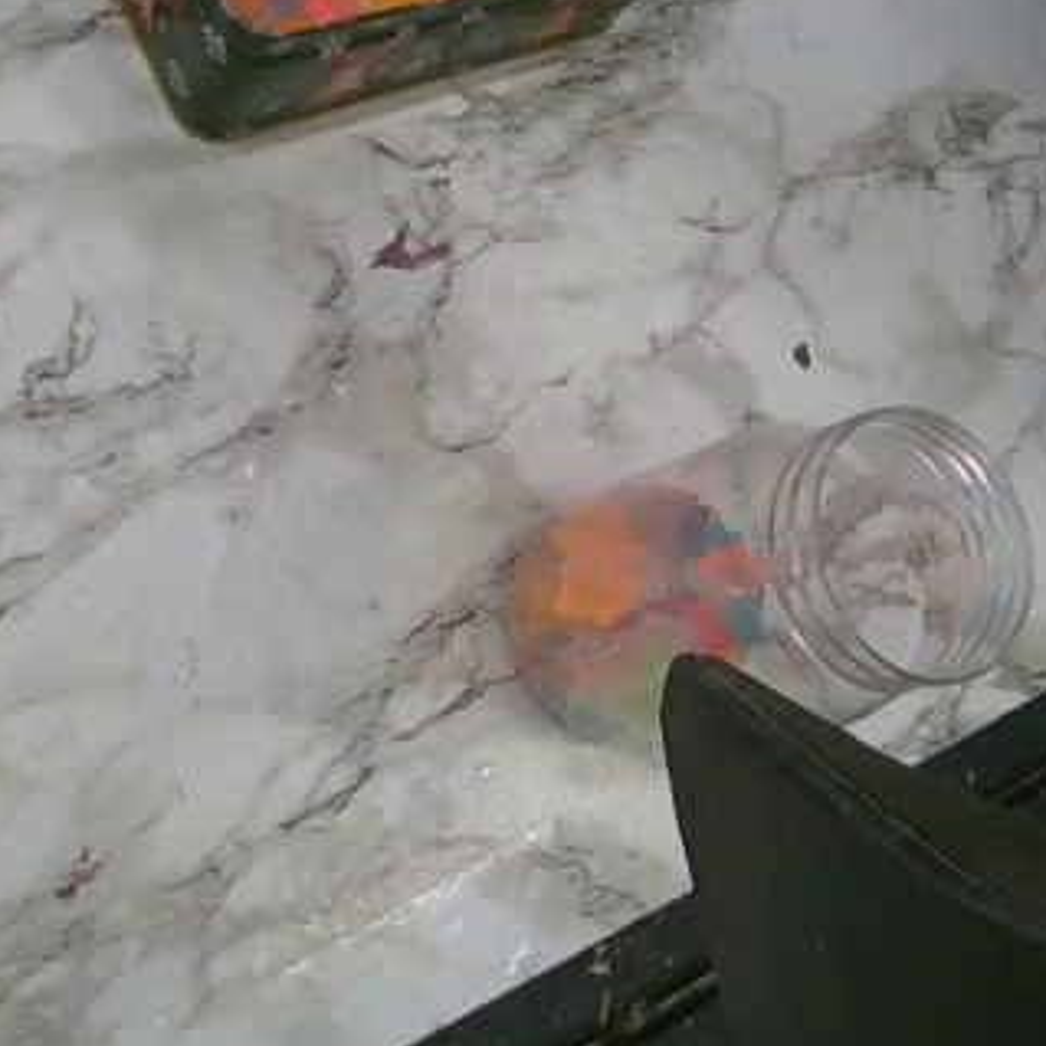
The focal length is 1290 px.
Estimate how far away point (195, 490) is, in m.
0.350
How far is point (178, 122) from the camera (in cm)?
37.0
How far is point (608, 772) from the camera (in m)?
0.379
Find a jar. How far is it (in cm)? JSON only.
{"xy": [844, 562], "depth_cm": 26.5}
